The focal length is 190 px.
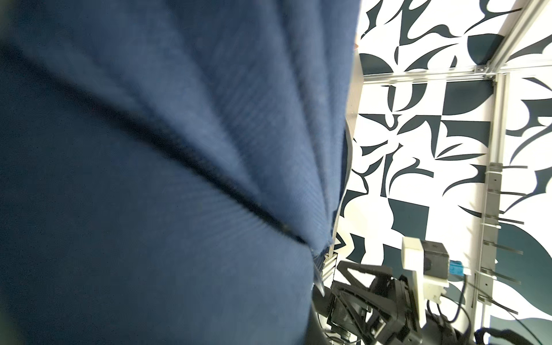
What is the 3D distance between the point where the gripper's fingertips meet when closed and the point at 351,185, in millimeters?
816

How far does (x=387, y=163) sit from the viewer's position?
31.49 inches

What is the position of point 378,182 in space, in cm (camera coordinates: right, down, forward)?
(39.9, 6.5, 80.1)

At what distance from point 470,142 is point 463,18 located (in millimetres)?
376

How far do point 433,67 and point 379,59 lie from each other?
207mm

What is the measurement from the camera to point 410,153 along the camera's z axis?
76.7 centimetres

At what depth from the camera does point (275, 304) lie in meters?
0.065

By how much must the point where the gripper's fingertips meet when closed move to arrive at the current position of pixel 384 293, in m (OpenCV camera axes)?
(0.136, 0.108, 0.161)

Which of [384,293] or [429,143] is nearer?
[384,293]

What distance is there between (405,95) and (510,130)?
0.338m

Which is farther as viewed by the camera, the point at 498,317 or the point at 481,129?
the point at 481,129

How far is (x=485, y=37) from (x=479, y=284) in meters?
0.714

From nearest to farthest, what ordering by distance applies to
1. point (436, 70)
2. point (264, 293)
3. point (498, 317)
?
point (264, 293) < point (498, 317) < point (436, 70)

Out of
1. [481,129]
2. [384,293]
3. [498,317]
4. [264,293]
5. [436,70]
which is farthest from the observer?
[436,70]

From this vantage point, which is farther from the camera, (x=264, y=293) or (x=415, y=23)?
(x=415, y=23)

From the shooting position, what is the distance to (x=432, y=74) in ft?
2.522

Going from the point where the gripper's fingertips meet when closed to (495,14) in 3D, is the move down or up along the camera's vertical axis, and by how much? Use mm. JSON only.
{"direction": "up", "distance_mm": 440}

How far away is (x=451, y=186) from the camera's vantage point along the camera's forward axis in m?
0.685

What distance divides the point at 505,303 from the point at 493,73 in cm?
69.4

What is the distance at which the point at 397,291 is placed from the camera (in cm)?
24.8

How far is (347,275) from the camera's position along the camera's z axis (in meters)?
0.278

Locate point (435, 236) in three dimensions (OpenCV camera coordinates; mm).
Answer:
(542, 234, 679)

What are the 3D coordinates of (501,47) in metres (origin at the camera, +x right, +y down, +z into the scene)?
(0.676, -0.341, 0.591)

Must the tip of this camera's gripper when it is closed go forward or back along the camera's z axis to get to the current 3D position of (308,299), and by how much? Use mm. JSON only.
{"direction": "back", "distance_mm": 25}

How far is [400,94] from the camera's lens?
82.5 cm

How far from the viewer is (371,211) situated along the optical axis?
0.793 m

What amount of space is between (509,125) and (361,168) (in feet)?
1.554
